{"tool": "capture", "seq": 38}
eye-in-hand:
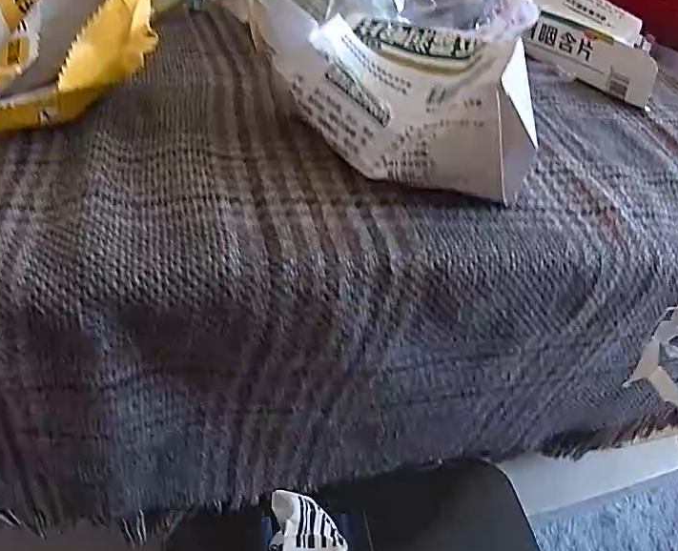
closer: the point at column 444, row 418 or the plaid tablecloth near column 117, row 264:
The plaid tablecloth near column 117, row 264
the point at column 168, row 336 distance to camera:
16.8 centimeters
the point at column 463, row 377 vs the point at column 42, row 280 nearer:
The point at column 42, row 280
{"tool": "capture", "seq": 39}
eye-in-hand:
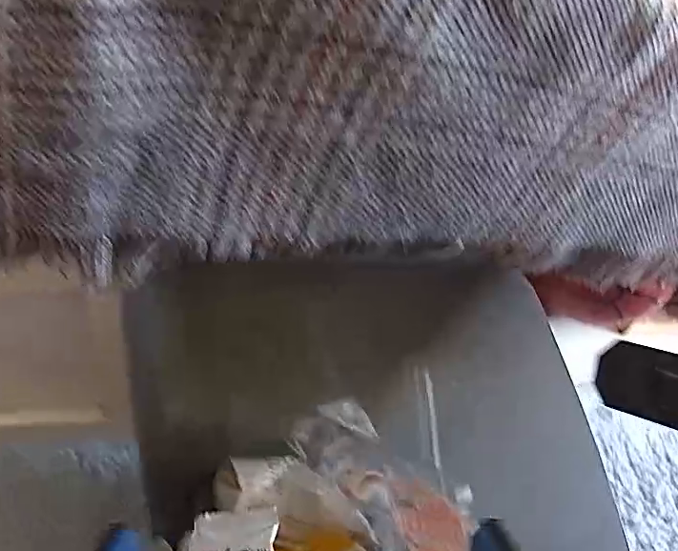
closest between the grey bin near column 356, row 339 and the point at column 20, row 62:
The point at column 20, row 62
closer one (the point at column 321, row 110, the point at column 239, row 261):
The point at column 321, row 110
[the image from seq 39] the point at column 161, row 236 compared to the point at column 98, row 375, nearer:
The point at column 161, row 236
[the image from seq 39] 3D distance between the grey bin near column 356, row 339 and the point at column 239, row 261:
6.0 centimeters
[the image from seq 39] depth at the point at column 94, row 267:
20.8 centimeters
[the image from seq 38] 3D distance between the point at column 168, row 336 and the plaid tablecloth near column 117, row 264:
2.7 centimeters
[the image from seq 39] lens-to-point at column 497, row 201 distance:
24.0 centimeters
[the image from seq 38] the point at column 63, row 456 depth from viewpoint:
19.0 centimeters
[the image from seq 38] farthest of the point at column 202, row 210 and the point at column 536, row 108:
The point at column 536, row 108
